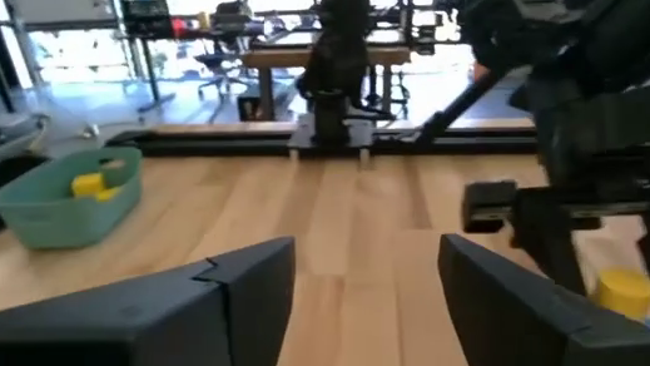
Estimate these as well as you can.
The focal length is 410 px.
In terms of the image's left and right, which way does the yellow block at (623, 296) go to reach the teal bin at (55, 221)? Answer: Left.
To be placed on the yellow block at (623, 296), does the teal bin at (55, 221) have to go down or up in the frame? Answer: Down.
Which is it for the yellow block at (623, 296) to reach the teal bin at (55, 221): farther from the camera, or closer to it? Answer: Farther.
